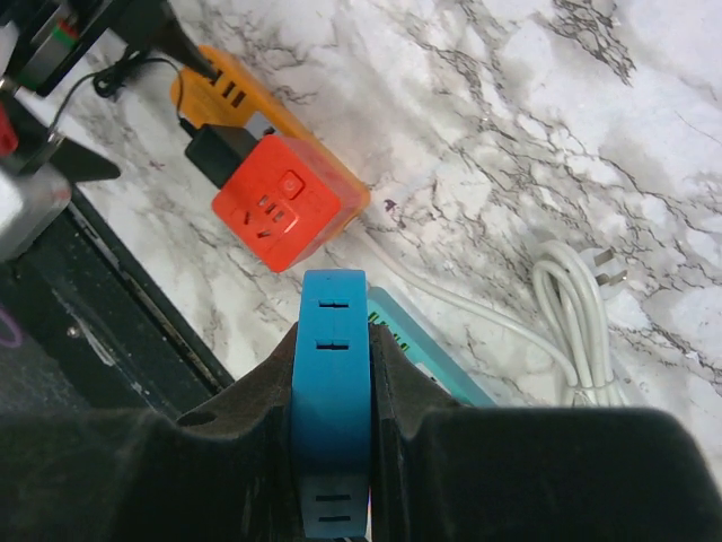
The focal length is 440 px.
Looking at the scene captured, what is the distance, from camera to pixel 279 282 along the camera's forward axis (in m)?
0.36

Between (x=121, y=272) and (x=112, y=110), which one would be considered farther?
(x=121, y=272)

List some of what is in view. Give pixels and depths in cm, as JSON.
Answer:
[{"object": "red socket cube", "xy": [276, 203], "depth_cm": 25.2}]

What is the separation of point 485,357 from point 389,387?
0.27 metres

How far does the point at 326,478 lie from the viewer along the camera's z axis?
0.09 meters

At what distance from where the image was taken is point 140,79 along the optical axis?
35.1 centimetres

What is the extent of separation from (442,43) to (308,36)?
9.6 cm

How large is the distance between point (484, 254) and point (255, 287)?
0.19 metres

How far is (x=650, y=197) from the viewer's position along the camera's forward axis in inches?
11.32

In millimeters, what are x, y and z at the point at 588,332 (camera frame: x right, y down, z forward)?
(141, 37, 277)

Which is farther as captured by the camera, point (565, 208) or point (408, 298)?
point (408, 298)

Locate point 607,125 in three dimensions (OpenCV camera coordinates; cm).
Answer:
(15.7, -9.6, 28.4)

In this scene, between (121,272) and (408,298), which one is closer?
(408,298)

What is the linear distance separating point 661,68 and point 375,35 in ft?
0.60

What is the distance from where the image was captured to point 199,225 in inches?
14.56

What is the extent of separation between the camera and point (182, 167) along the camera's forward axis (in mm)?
361

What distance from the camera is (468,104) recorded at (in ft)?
0.98

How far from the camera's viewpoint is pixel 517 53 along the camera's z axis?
0.939ft
